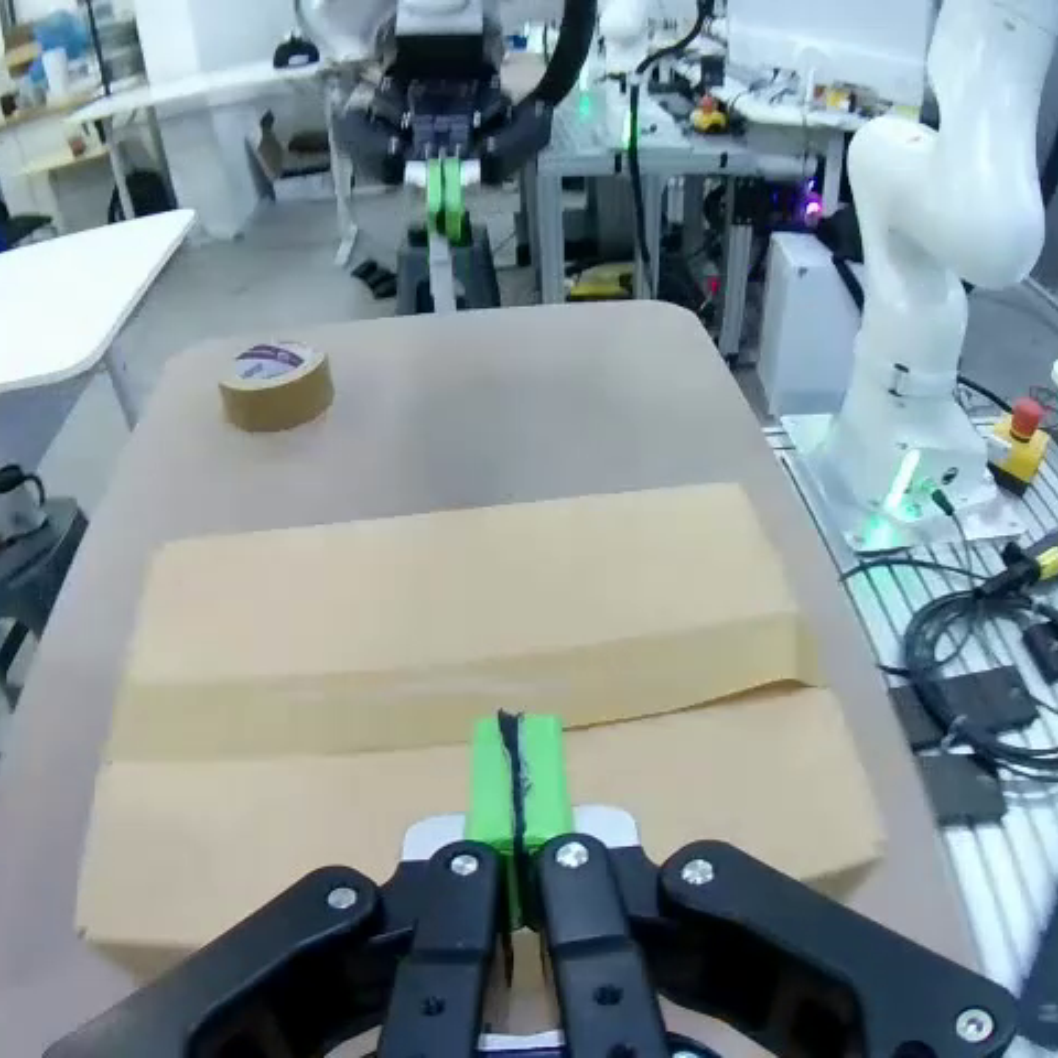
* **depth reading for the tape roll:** 28 inches
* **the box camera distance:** 15 inches
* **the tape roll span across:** 4 inches
